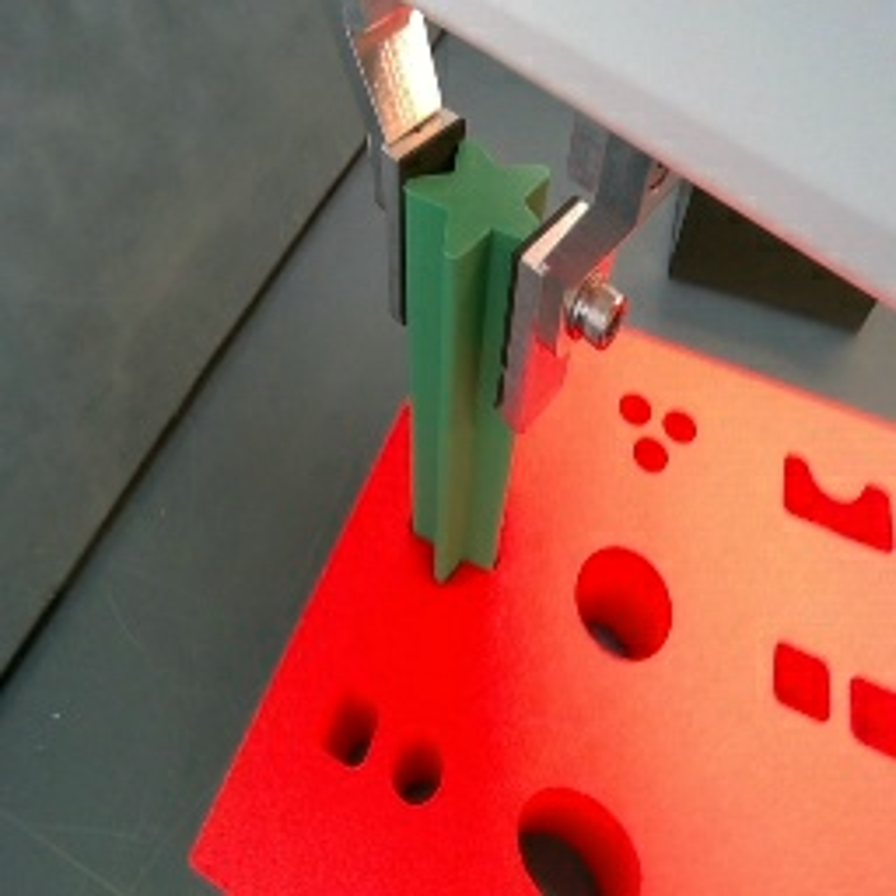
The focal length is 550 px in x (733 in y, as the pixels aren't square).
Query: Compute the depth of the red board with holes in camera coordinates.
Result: approx. 191 millimeters
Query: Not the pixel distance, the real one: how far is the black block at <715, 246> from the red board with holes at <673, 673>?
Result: approx. 237 millimeters
